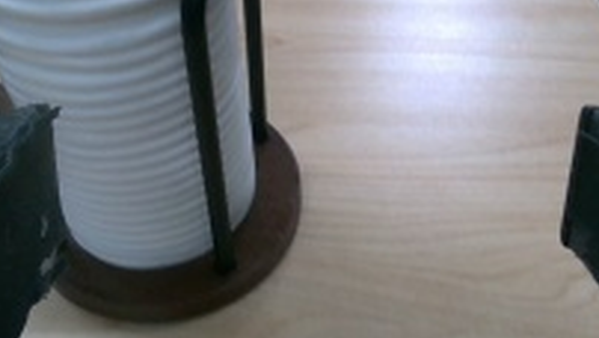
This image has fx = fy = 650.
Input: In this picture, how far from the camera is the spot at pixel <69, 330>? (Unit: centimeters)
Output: 22.8 cm
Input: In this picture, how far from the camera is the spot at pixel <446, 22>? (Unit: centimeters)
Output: 34.4 cm
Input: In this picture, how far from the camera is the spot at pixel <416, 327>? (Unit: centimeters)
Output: 22.7 cm
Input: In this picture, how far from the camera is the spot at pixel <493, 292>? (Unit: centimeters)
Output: 23.5 cm
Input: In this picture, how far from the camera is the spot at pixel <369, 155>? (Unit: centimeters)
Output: 28.0 cm
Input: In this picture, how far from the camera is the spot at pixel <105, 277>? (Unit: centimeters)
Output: 22.9 cm
